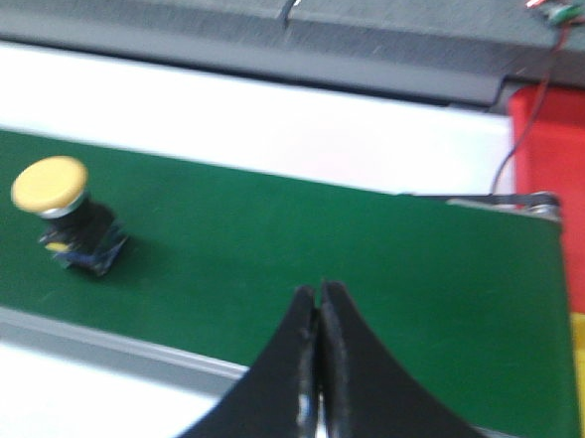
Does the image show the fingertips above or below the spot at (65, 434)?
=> Above.
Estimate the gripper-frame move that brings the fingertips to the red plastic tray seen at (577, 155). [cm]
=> Right by 24.8 centimeters, down by 6.6 centimeters, forward by 36.2 centimeters.
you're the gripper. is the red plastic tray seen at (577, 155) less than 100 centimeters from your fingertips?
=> Yes.
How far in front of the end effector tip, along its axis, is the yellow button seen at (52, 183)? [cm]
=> 16.1 centimeters.
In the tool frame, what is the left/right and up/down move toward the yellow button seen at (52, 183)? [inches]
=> Left by 6.0 inches, down by 0.9 inches.
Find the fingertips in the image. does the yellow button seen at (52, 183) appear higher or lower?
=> Higher.
